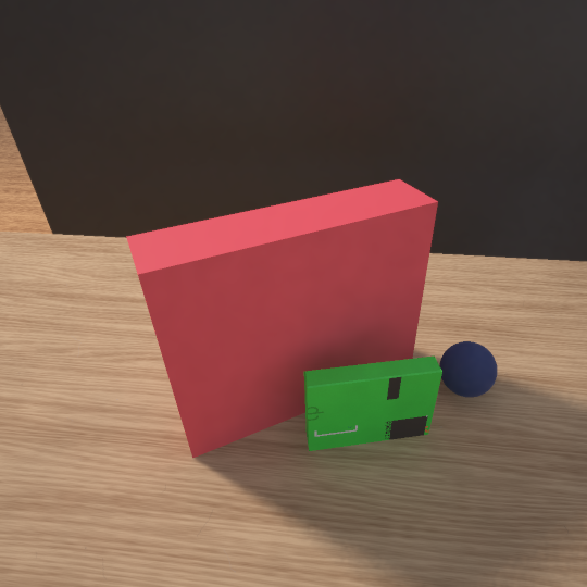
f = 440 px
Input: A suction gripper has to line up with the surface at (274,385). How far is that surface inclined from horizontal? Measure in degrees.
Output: 90°
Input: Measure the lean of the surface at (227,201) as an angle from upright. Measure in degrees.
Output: 0°
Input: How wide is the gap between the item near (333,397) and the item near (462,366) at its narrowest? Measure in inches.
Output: 1 in
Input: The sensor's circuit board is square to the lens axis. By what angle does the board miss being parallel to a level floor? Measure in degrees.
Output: 54°
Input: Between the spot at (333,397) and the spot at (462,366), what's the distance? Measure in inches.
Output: 4 in
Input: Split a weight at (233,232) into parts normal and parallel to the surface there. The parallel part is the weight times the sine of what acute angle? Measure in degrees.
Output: 0°
